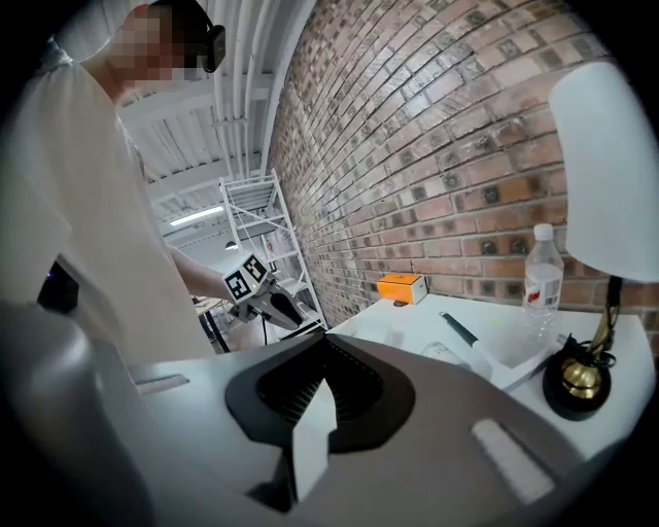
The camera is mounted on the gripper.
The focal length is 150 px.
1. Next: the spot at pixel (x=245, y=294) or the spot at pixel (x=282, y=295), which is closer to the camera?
the spot at pixel (x=245, y=294)
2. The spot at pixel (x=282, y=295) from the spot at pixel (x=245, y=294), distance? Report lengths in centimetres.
around 9.8 centimeters
